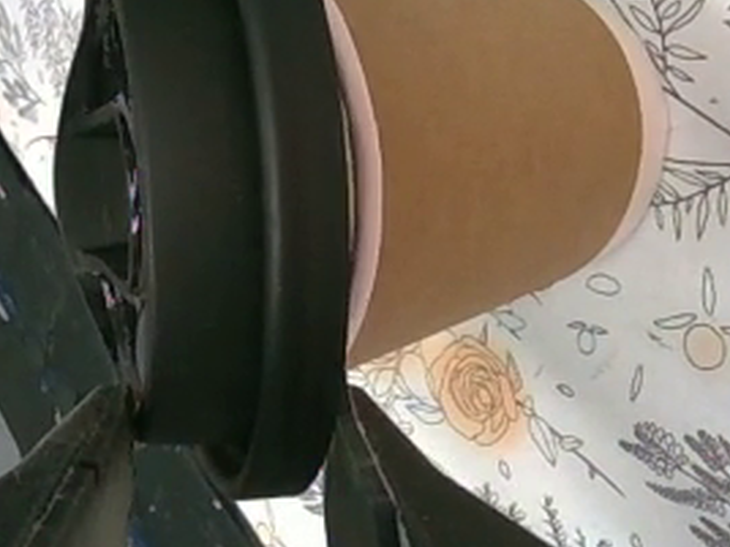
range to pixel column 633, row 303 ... 233 millimeters
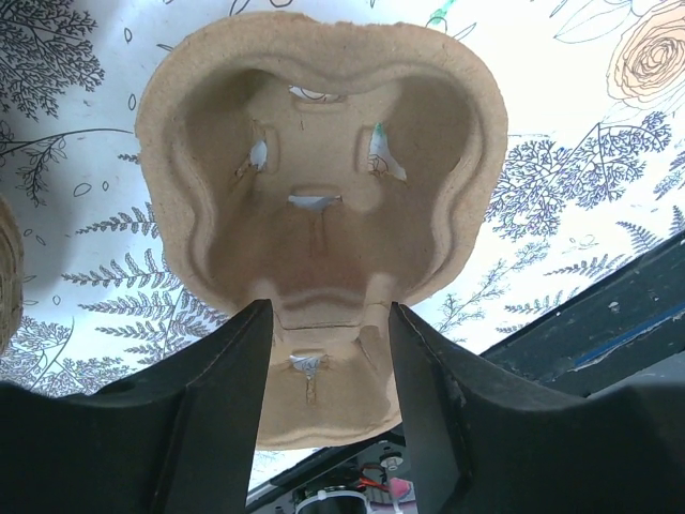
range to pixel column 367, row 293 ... 149 millimeters
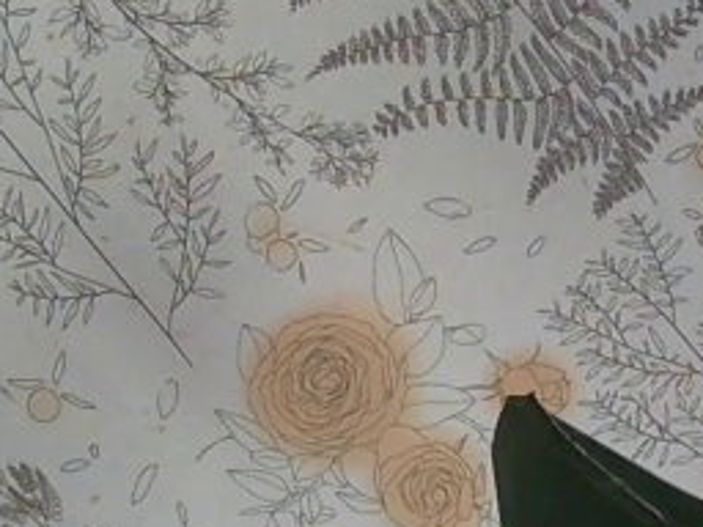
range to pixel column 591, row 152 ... 298 millimeters
